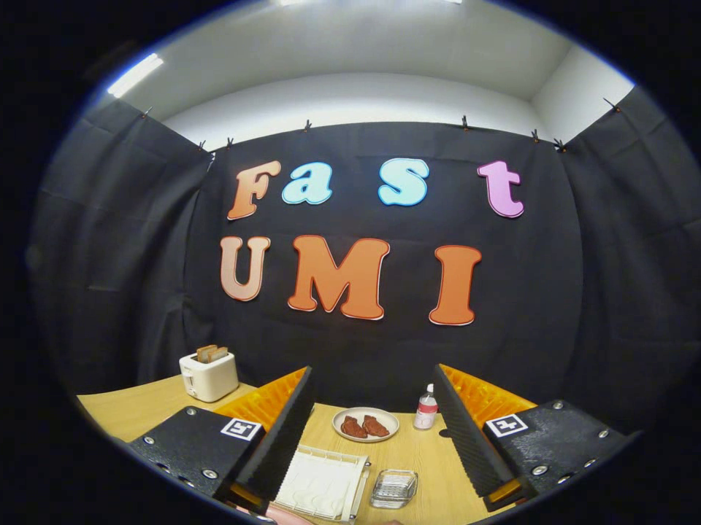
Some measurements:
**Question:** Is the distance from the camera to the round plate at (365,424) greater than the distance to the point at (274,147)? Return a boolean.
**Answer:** false

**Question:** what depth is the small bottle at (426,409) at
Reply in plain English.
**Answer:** The depth is 0.503 metres.

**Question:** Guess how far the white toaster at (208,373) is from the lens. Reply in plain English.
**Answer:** Approximately 0.551 metres.

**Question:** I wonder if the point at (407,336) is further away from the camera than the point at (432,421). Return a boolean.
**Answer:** true

